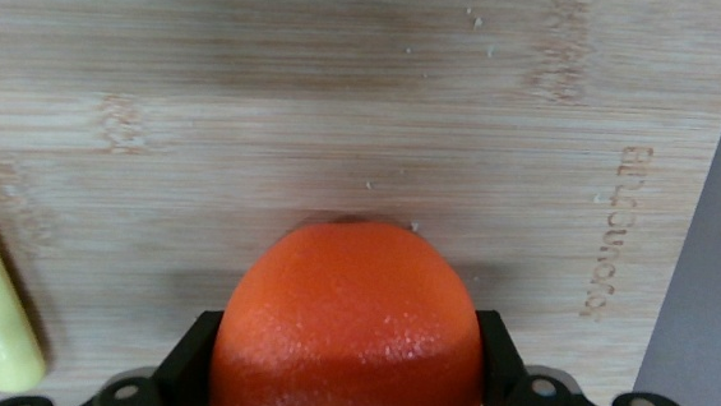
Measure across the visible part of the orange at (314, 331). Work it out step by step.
Physical span: about 6.7 cm
Edges: (218, 331), (479, 331)
Apparent span = 479 - 218 = 261 px
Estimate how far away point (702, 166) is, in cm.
15.5
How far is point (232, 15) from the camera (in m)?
0.13
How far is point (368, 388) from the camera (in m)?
0.11
